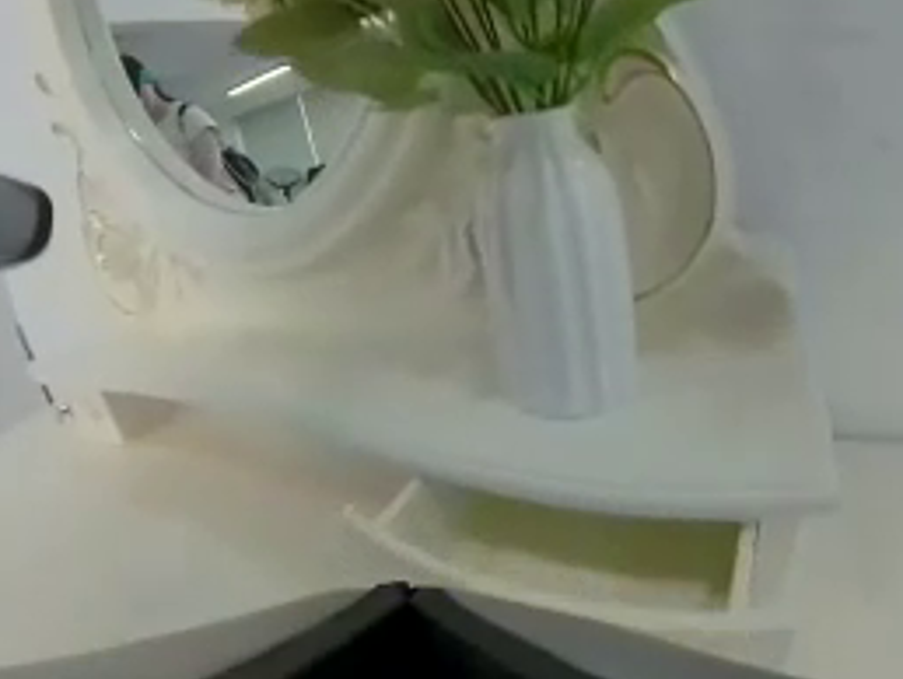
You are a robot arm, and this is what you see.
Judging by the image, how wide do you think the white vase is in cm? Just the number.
5.6
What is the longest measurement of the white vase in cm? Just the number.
12.3
